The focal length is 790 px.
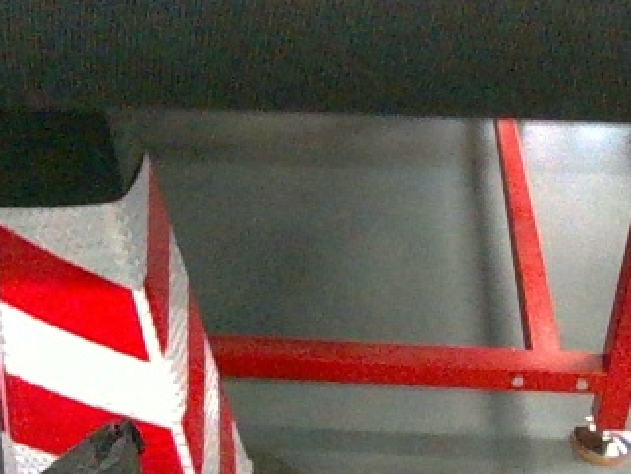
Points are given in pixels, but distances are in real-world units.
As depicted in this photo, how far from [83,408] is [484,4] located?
1.900 ft

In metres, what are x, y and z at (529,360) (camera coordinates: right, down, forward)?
(0.282, 0.163, 1.012)

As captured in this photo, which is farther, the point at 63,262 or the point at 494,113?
the point at 63,262

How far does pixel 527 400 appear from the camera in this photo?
1.161 m

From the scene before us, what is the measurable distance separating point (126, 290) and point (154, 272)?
0.037m

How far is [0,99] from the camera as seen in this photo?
0.688ft

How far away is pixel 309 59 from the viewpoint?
0.592ft

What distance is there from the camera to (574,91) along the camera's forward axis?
7.11 inches

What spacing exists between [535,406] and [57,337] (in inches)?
29.91

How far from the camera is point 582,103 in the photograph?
0.184m

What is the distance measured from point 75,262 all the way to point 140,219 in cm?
6.0

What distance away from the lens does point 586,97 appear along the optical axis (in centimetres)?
18.2

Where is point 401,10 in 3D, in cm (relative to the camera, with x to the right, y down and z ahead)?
(1.9, -4.8, 16.9)

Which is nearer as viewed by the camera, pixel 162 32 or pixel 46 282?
pixel 162 32

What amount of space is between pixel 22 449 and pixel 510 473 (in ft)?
2.109

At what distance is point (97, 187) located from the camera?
59.6cm

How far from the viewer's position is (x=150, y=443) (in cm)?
68.3

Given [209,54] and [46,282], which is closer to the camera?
[209,54]

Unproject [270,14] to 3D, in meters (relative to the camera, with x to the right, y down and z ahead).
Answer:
(-0.010, -0.048, 0.174)

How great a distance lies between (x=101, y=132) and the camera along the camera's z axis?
23.03 inches

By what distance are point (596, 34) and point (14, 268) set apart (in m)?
0.537
